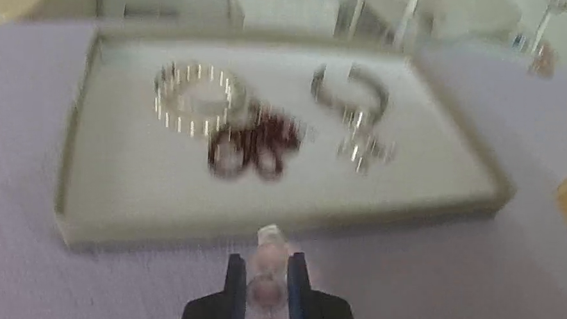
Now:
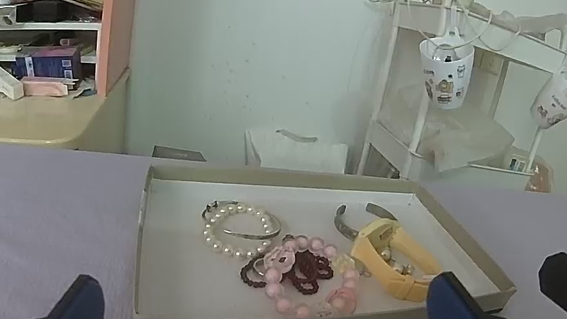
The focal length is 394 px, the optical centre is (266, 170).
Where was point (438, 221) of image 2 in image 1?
[432, 95]
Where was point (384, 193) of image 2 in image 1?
[371, 61]
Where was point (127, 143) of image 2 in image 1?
[101, 1]
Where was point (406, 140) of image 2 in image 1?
[403, 1]
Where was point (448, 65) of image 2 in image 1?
out of view
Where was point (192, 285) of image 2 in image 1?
[134, 171]
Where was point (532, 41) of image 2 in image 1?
out of view
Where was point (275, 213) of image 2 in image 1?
[242, 78]
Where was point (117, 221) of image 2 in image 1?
[59, 99]
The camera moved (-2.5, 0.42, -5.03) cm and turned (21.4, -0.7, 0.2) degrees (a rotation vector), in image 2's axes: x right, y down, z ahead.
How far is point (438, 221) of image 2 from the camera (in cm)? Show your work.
In image 1: (432, 95)
Lens distortion: too large to triangulate
Estimated depth: about 38.5 cm
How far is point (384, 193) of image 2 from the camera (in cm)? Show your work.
In image 1: (371, 61)
Lens distortion: too large to triangulate
Estimated depth: about 42.4 cm
